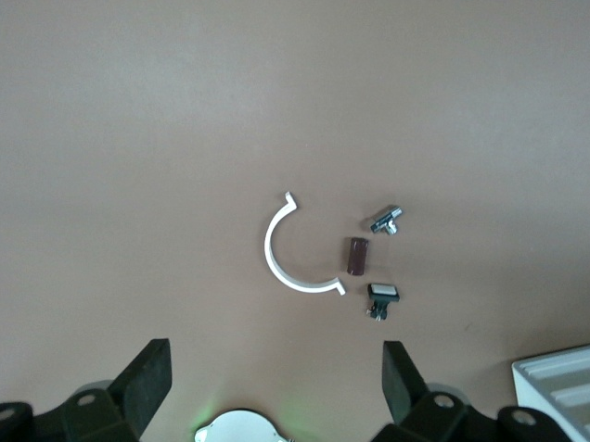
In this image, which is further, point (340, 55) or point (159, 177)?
point (159, 177)

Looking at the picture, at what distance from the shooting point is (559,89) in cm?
55.5

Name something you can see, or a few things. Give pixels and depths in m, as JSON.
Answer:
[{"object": "table", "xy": [276, 388], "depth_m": 0.693}]

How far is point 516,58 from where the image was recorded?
0.547 meters

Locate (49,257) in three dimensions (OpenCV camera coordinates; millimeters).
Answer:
(-442, 65, 646)

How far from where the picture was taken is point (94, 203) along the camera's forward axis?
0.621 m

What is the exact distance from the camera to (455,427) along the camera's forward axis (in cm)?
9.5

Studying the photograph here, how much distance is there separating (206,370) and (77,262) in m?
0.310

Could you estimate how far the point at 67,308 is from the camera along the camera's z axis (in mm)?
668

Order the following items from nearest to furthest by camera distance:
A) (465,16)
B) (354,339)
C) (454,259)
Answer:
(465,16)
(454,259)
(354,339)

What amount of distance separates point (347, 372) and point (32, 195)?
2.134ft

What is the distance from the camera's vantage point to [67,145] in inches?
23.62

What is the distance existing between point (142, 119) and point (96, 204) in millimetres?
169

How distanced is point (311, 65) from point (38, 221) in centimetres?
53.9

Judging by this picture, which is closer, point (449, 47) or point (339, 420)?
point (449, 47)

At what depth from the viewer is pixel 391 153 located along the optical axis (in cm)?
58.5

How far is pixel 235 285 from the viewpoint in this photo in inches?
25.48

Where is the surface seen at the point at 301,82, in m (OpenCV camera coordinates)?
(0.010, -0.218, 0.565)
